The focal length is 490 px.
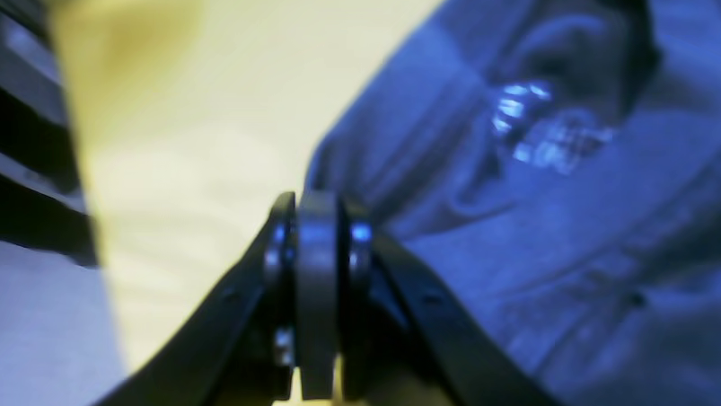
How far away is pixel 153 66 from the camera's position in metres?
0.26

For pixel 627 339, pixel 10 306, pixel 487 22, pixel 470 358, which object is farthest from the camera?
pixel 10 306

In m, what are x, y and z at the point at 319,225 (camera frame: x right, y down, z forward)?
(-0.008, 0.005, 0.094)

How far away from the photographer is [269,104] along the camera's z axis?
0.762ft

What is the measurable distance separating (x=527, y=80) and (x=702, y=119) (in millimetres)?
55

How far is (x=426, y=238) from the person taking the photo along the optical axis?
0.17 meters

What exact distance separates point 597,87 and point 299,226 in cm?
13.5

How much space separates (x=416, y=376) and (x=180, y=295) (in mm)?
160

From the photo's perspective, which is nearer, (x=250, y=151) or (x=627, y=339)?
(x=627, y=339)

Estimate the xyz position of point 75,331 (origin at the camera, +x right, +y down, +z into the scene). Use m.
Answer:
(-0.600, 0.271, 0.977)

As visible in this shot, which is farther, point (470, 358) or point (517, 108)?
point (517, 108)

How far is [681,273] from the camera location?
0.15 metres

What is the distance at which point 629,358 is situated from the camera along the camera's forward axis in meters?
0.14

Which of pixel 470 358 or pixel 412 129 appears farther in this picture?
pixel 412 129

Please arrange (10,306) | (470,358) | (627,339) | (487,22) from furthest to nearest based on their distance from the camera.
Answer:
(10,306) → (487,22) → (627,339) → (470,358)

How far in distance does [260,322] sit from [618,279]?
11.9 centimetres

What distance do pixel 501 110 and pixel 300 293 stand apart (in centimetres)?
12.1

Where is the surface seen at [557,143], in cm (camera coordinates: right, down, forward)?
(6.7, -2.0, 17.6)

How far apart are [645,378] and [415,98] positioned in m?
0.12

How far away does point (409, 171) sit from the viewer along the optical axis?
0.18 metres

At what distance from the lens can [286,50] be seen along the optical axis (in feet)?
0.79

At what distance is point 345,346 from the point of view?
0.10 metres

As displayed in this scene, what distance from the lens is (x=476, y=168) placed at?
6.96 inches
